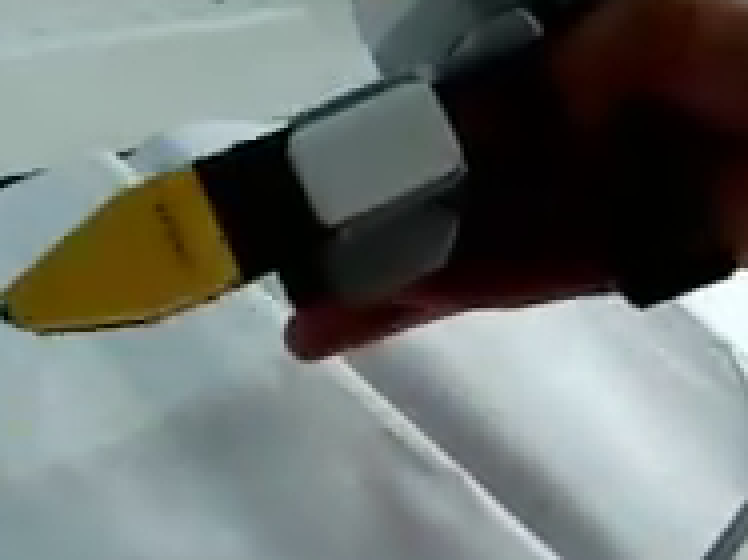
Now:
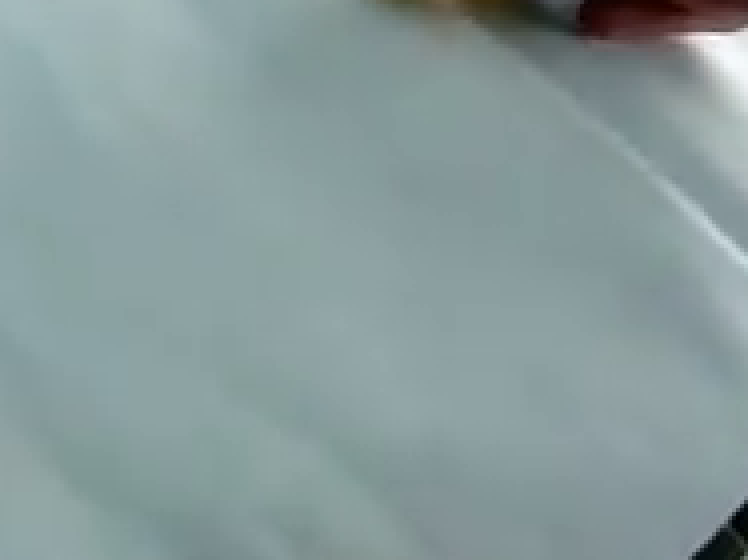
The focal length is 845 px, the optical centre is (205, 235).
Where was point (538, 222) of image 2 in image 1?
[366, 532]
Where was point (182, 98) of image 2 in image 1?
[83, 429]
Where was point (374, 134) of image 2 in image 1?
[236, 460]
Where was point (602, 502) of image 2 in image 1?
out of view
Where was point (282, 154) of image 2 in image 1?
[161, 481]
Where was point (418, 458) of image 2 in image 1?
out of view
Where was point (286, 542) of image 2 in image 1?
out of view
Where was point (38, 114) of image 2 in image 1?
out of view
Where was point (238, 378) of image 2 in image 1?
out of view
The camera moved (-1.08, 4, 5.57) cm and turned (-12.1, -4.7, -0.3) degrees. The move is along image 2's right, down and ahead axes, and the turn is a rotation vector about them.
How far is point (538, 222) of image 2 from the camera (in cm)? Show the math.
Same point in image 1: (366, 532)
Lens distortion: too large to triangulate
Estimated depth ≈ 18.6 cm
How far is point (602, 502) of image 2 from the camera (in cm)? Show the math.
Same point in image 1: out of view, so can't triangulate
Estimated depth ≈ 13.9 cm
